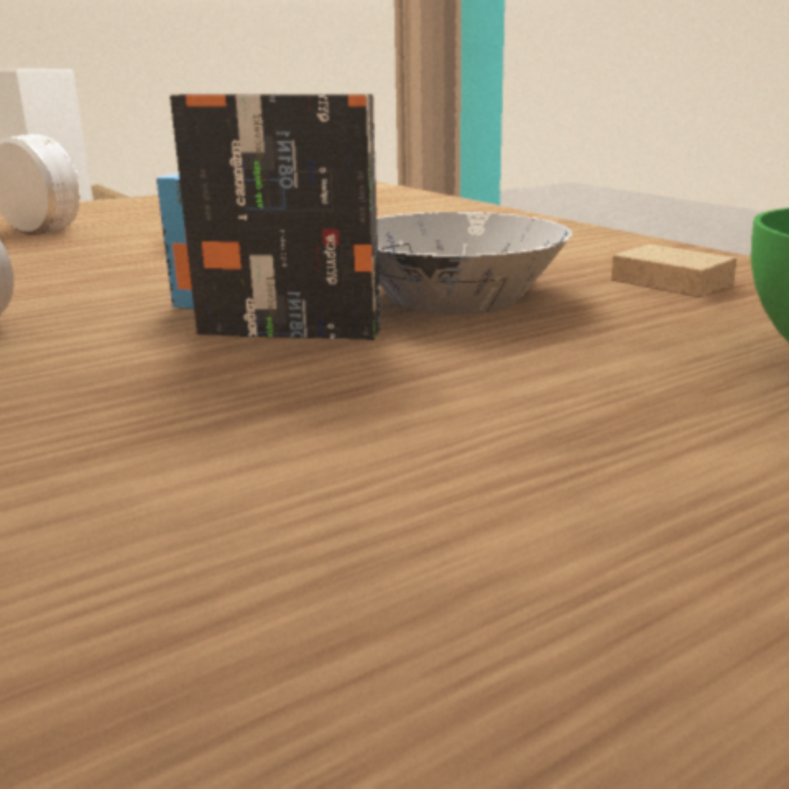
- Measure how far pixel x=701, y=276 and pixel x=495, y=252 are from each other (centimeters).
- 13.9 centimetres
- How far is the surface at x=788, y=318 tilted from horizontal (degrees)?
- 63 degrees
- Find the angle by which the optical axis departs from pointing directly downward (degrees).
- 68 degrees
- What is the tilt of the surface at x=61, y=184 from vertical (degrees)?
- 4 degrees
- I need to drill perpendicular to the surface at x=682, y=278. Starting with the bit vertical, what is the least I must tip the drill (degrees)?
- 90 degrees
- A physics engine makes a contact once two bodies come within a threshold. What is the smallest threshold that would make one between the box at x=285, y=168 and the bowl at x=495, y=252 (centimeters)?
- 1.3 centimetres
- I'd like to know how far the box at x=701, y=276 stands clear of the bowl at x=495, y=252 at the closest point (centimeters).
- 5.2 centimetres
